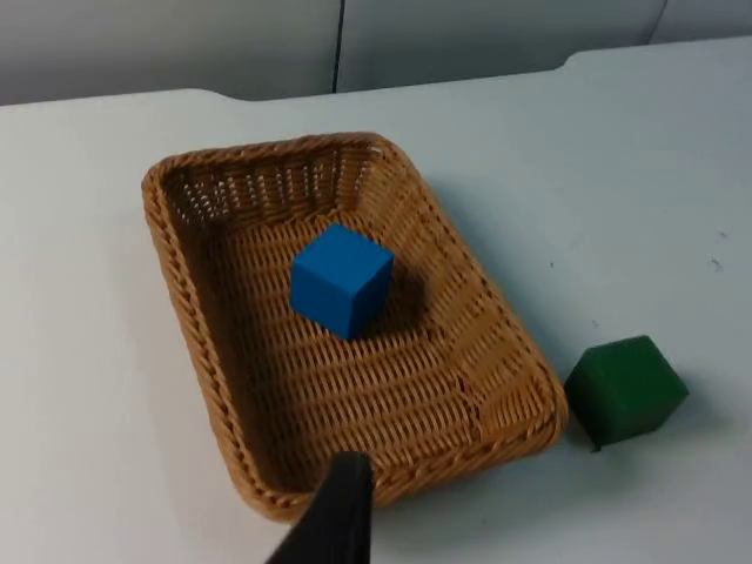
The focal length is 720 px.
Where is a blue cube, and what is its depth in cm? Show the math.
Pixel: (342, 281)
Edge pixels: (315, 323), (364, 236)
Apparent size = sqrt((364 - 315)^2 + (323 - 236)^2) = 100 px
Physical size: about 7.0 cm
Depth = focal length * physical size / apparent size = 720 * 7.0 / 100 = 50.4 cm
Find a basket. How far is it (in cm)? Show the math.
Pixel: (206, 319)
Edge pixels: (192, 359), (477, 264)
Apparent size = sqrt((477 - 192)^2 + (359 - 264)^2) = 300 px
Physical size: about 20.0 cm
Depth = focal length * physical size / apparent size = 720 * 20.0 / 300 = 48.0 cm
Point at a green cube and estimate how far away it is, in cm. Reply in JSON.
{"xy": [625, 391], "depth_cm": 45.8}
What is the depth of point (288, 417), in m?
0.46
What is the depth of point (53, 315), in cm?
50.4
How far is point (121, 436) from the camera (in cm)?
45.1
